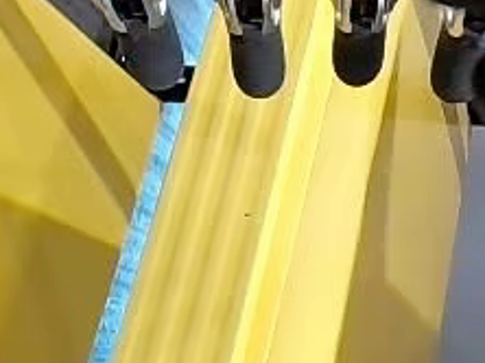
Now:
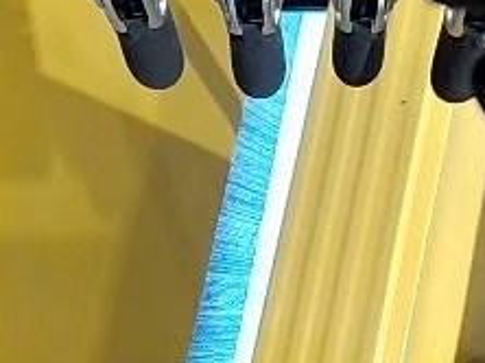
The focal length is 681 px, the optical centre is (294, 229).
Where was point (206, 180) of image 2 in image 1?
[94, 265]
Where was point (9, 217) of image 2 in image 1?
out of view
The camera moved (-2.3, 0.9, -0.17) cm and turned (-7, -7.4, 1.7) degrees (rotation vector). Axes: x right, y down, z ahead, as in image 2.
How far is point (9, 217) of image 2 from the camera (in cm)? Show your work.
In image 1: out of view, so can't triangulate
Depth by eye ≈ 48.3 cm
